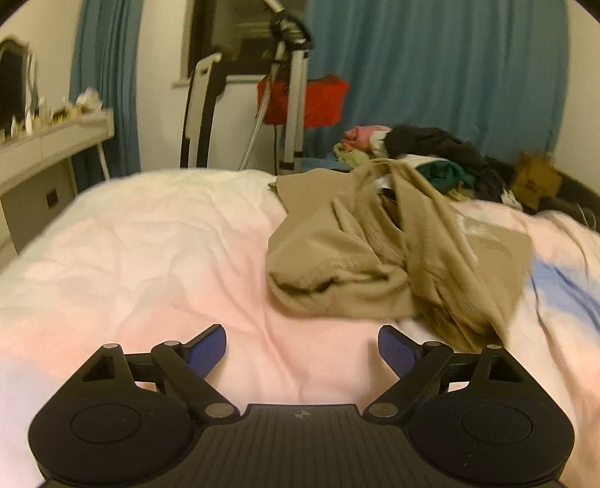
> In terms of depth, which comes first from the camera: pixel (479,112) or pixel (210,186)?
Pixel (210,186)
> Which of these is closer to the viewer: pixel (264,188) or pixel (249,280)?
Pixel (249,280)
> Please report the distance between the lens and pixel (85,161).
121.5 cm
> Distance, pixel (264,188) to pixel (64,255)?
28.2 cm
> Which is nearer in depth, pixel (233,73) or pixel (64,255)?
Pixel (64,255)
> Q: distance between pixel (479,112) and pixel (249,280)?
160.9 cm
